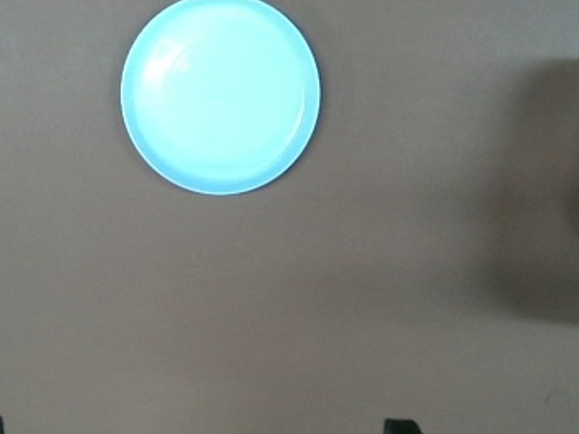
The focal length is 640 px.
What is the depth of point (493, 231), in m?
0.630
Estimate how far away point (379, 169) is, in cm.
62.4
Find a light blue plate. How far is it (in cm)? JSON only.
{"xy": [219, 77], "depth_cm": 60.6}
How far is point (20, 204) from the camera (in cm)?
63.8
